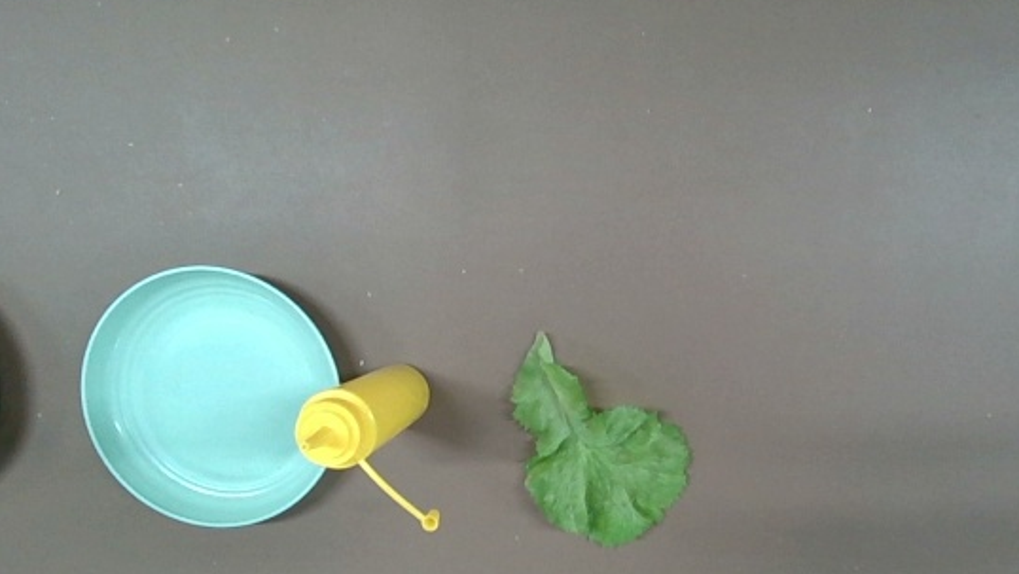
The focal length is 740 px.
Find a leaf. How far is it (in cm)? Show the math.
Location: (605, 478)
Opposite edges: (516, 407), (666, 510)
Span in pixels = √((666 - 516)² + (510 - 407)²) = 182 px
Actual span ≈ 14.0 cm
Depth = focal length · actual span / span in pixels = 740 · 14.0 / 182 = 56.9 cm
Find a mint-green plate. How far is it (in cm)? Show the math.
Location: (201, 366)
Opposite edges: (187, 521), (225, 270)
Span in pixels = √((225 - 187)² + (521 - 270)²) = 254 px
Actual span ≈ 19.6 cm
Depth = focal length · actual span / span in pixels = 740 · 19.6 / 254 = 57.1 cm
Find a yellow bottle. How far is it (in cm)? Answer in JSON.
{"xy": [349, 421], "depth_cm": 41.5}
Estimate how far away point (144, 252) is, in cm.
55.7
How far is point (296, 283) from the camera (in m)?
0.556
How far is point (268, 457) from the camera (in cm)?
56.7
